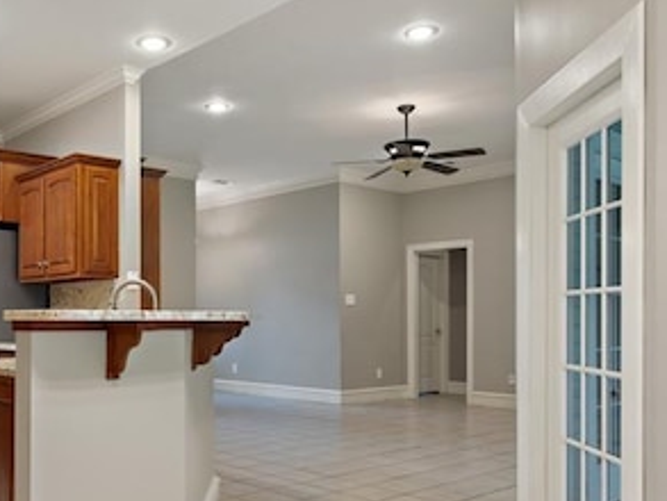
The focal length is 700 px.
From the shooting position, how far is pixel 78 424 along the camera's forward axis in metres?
2.15

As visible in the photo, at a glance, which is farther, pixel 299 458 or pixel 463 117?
pixel 463 117

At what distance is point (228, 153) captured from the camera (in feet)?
24.9

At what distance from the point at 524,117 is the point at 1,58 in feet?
9.79

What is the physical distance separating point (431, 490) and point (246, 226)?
599cm

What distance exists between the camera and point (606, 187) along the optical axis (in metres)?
2.91

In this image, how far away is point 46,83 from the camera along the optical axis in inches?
180

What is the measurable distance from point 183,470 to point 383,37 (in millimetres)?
3182

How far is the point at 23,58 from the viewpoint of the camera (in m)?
4.12

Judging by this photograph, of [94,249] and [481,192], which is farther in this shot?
[481,192]

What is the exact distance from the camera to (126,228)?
4.42 metres

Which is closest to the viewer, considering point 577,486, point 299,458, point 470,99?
point 577,486

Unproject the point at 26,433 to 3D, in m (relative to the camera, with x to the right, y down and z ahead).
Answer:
(-0.97, 0.58, 2.04)

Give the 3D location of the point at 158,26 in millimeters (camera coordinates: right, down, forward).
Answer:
(-969, -1219, 3832)

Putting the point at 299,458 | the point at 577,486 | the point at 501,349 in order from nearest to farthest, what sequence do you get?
1. the point at 577,486
2. the point at 299,458
3. the point at 501,349

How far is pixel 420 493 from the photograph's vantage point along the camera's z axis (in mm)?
4276

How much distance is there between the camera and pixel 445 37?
4760mm

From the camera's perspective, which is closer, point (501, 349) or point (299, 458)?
point (299, 458)

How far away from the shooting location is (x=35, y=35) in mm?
3822

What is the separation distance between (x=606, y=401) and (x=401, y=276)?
258 inches

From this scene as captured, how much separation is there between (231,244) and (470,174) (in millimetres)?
3270

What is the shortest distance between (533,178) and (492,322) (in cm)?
556

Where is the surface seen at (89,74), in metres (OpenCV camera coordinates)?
(-1.60, -1.16, 4.48)
